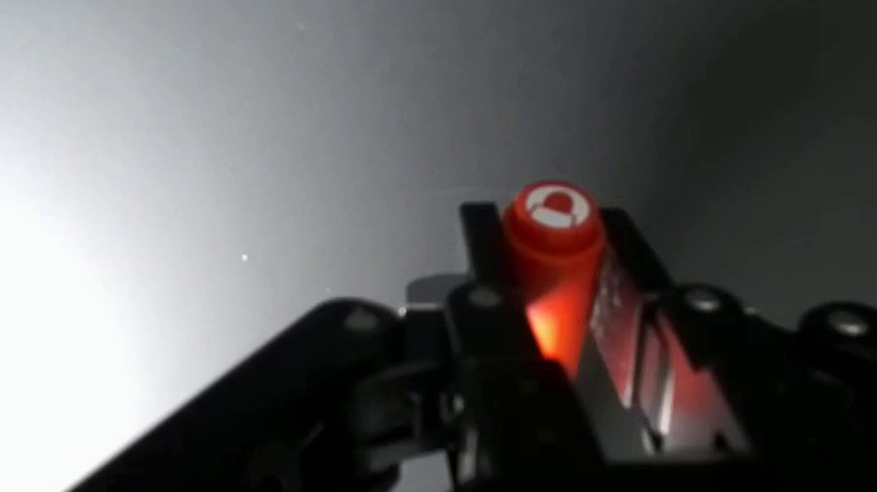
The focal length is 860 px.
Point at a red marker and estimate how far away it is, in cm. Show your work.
Location: (554, 227)
Endpoints: (542, 182), (581, 350)
Span in the image = sqrt((581 - 542)^2 + (350 - 182)^2) = 172 px
Real span ≈ 3.2 cm
Depth = focal length * real span / span in the image = 860 * 3.2 / 172 = 16.0 cm
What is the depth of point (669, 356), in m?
0.125
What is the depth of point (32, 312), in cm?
22.9
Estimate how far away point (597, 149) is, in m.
0.204
